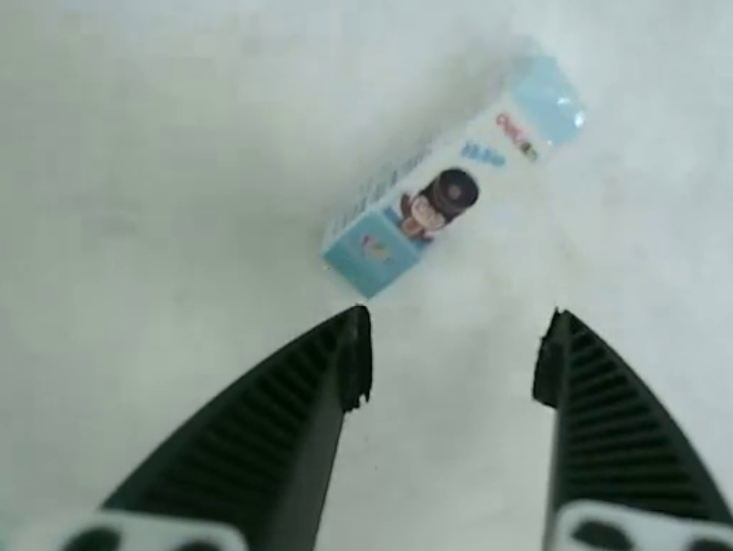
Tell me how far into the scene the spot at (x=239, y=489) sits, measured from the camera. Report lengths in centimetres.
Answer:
9.3 centimeters.
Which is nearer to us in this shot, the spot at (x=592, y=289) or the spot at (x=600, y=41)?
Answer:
The spot at (x=600, y=41).
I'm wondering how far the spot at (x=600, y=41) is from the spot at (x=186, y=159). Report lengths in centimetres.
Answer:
10.6 centimeters.
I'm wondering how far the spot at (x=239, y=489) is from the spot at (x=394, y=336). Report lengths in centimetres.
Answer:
9.4 centimeters.
